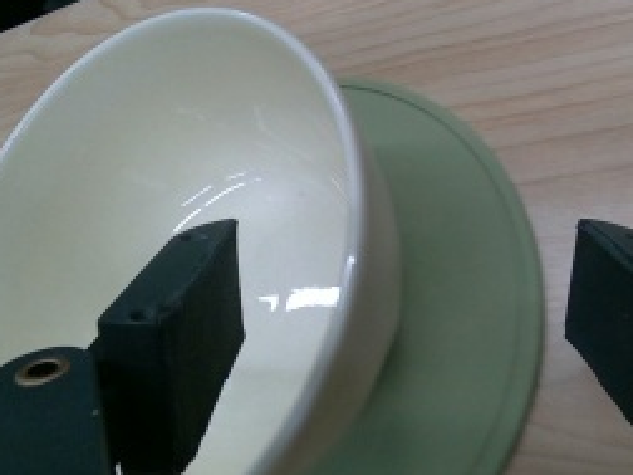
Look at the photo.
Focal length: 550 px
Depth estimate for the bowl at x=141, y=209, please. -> 18.1 cm.
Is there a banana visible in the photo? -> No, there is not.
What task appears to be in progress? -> Grasping or placing a bowl.
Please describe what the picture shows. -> The picture shows a glossy off-white bowl and a round green mat on a light wood-grain surface, with the dark jaws of a gripper in the foreground.
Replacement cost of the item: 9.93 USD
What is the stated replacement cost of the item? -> The stated replacement cost is 9.93 USD.
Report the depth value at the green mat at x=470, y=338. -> 13.9 cm.
